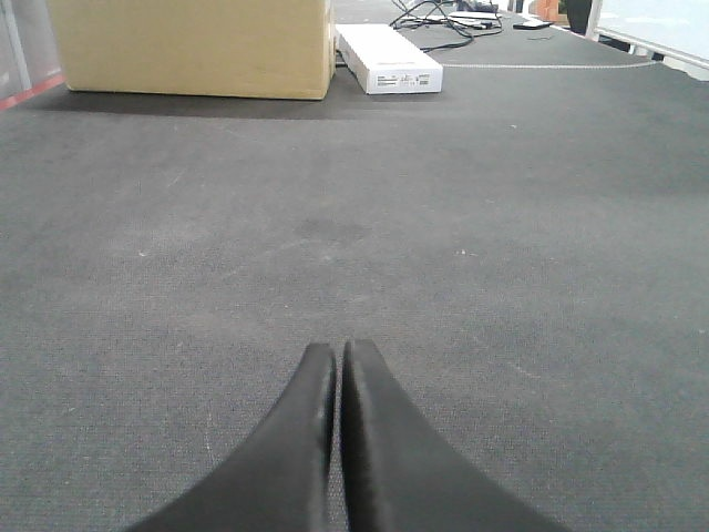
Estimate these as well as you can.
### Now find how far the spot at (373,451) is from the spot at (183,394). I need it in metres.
Approximately 0.282 metres

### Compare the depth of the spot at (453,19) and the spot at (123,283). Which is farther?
The spot at (453,19)

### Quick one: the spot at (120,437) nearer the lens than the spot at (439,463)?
No

